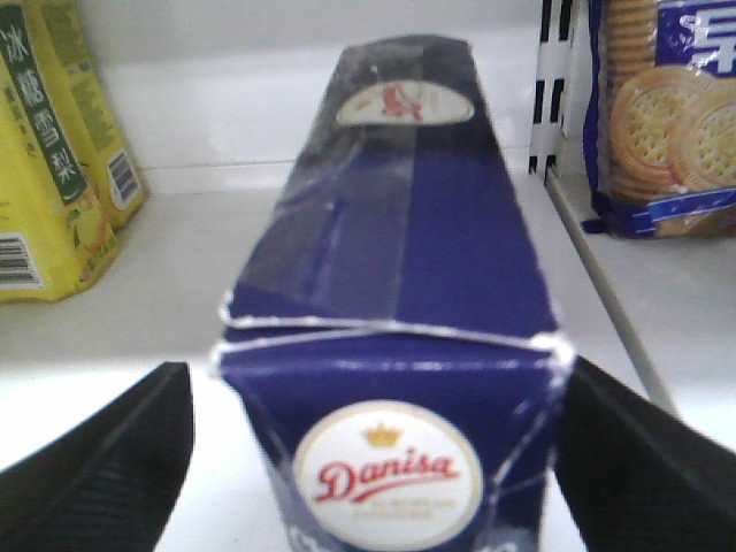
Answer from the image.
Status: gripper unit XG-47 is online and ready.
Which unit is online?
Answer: XG-47
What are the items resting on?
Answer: A white shelf
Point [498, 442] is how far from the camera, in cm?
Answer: 6.7 cm
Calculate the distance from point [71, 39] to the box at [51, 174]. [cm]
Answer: 8.6 cm
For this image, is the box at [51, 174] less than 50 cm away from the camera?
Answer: yes
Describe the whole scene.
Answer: A long dark blue box with an oval Danisa logo sits in the middle of a white shelf, with blurry dark gripper fingers on either side of its front. Yellow cartons with Chinese writing are on the left. On the right, past a thin divider strip, is a blue packet picturing round biscuits.
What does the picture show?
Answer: A dark blue Danisa box stands on a white shelf between yellow cartons and a packet of round biscuits, with dark gripper fingers at the lower edges.
